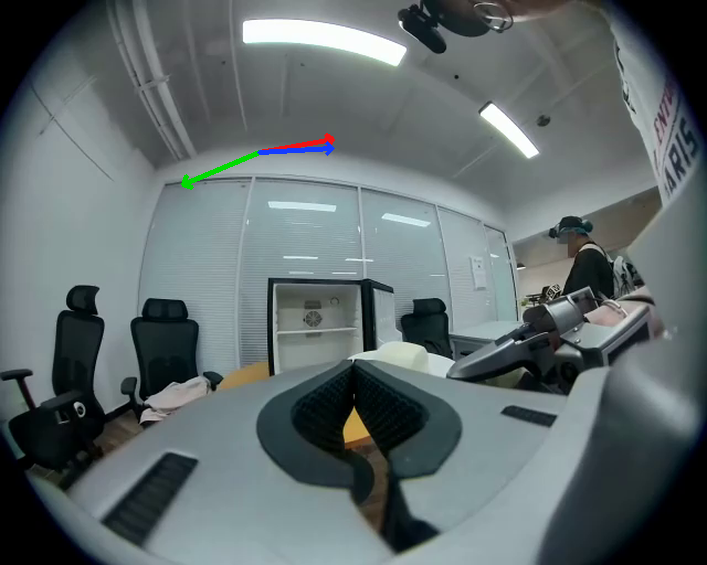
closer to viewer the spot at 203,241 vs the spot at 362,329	The spot at 362,329
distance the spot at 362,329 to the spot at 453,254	1776 millimetres
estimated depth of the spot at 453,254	1885 millimetres
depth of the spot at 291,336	768 millimetres
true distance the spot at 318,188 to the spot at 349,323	1377 millimetres
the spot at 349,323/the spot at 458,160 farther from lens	The spot at 458,160
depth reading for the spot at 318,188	1517 millimetres
